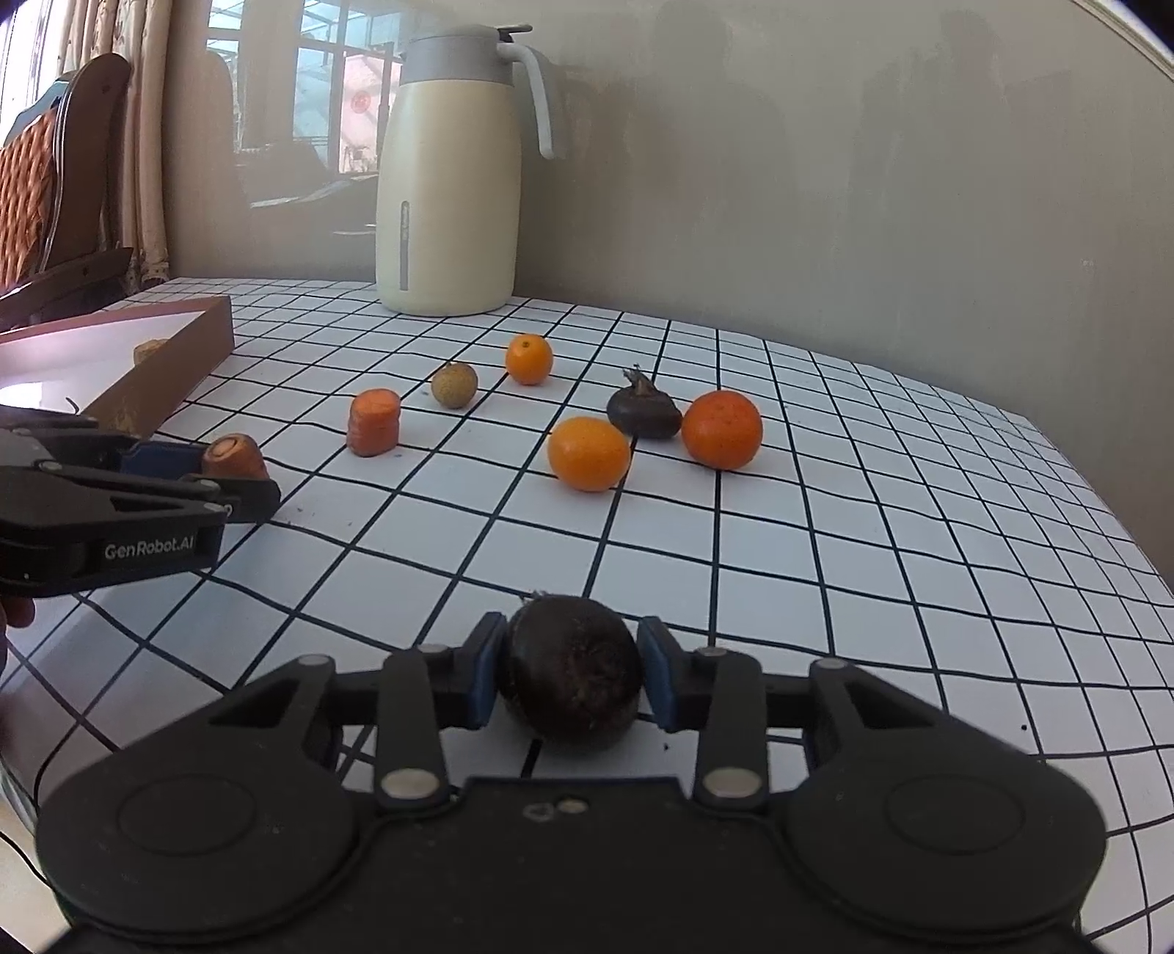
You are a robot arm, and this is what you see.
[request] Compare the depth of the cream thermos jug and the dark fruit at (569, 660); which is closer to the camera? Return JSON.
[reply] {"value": "dark fruit"}
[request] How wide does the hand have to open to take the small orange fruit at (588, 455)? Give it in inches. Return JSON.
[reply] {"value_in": 1.5}
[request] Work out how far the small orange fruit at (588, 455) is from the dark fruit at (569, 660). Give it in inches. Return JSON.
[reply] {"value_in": 5.2}
